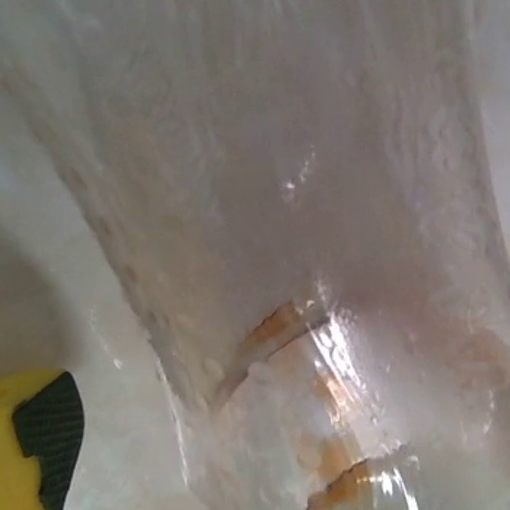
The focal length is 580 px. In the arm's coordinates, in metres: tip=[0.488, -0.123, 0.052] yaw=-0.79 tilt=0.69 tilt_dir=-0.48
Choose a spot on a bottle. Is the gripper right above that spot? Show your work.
Bottle: pixel (226, 26)
Where the gripper would land: (235, 325)
Error right in the picture ≈ 0.000 m
Error up in the picture ≈ 0.059 m
Picture right, in the arm's axes = (cos(yaw), sin(yaw)) = (cos(-0.79), sin(-0.79)) = (0.704, -0.710)
Picture up, in the arm's axes = (-sin(yaw), cos(yaw)) = (0.710, 0.704)
Move = error right × picture right + error up × picture up = 0.000 × (0.704, -0.710) + 0.059 × (0.710, 0.704) = (0.042, 0.042) m
Target = tip + move = (0.488, -0.123) + (0.042, 0.042) = (0.530, -0.081) m
Distance to move = √(0.042² + 0.042²) = 0.059 m
Lined up (within 0.02 m)? 0.059 ≥ 0.02, so no
